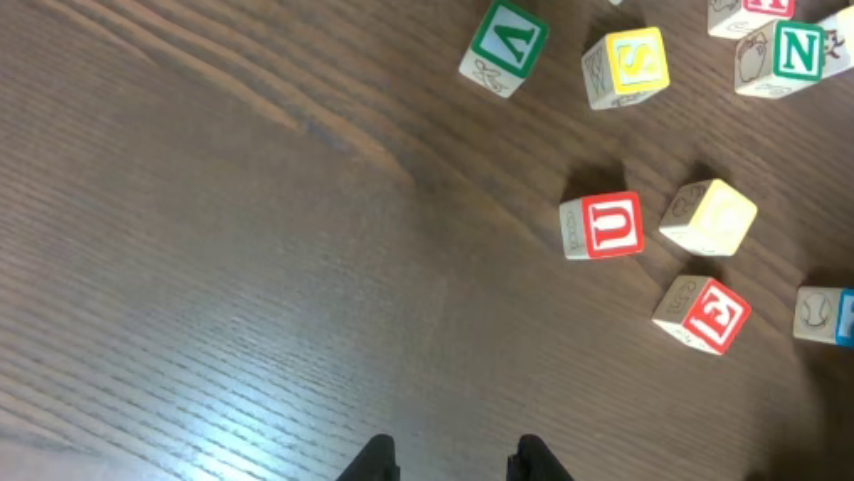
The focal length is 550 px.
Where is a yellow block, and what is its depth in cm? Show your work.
Pixel: (634, 46)
Opposite edges: (632, 30), (643, 91)
Size in the image = √((643 − 632)² + (91 − 30)²) = 62 px
Actual size ≈ 3.0 cm
Distance = focal length × actual size ÷ size in the image = 550 × 3.0 ÷ 62 = 26.6 cm
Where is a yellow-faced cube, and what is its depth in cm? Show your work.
Pixel: (711, 212)
Opposite edges: (677, 197), (742, 241)
Size in the image = √((742 − 677)² + (241 − 197)²) = 78 px
Actual size ≈ 4.0 cm
Distance = focal length × actual size ÷ size in the image = 550 × 4.0 ÷ 78 = 28.2 cm
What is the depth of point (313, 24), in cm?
27.1
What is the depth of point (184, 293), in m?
0.264
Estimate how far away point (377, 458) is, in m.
0.083
